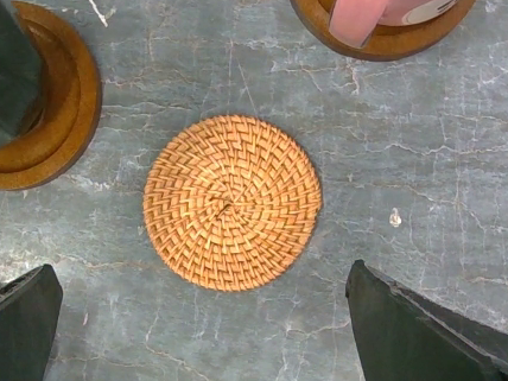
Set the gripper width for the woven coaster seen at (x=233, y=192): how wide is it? Around 9.6 cm, I'd say.
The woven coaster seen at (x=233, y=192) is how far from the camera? It's about 28.8 cm away.
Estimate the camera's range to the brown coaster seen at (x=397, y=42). Roughly 27.9 cm.
